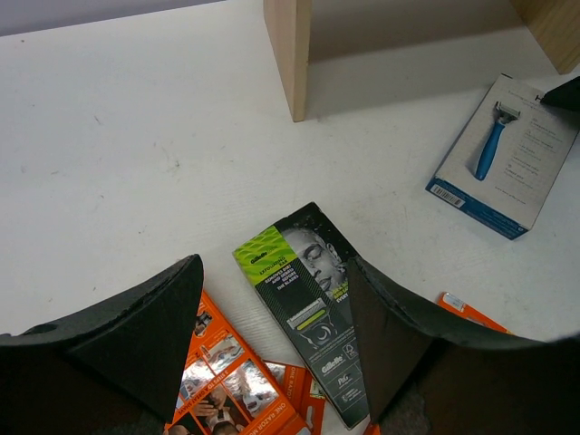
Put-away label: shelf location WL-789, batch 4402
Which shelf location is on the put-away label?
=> WL-789
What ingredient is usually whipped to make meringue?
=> Egg whites
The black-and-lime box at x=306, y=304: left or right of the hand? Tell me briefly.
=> My answer: right.
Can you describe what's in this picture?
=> A gripper's two dark fingers are over a white surface with a black and green Gillette box, some orange packages, and a box with a blue razor pictured on it.
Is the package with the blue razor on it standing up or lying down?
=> Lying down
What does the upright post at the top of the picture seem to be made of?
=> It seems to be made of wood.
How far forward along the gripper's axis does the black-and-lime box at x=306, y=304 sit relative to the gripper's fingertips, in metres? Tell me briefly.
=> It's 0.059 meters.
